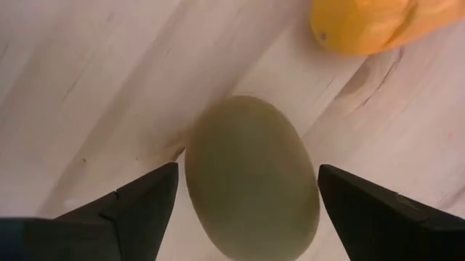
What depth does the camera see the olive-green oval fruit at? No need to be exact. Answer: Approx. 9 centimeters.
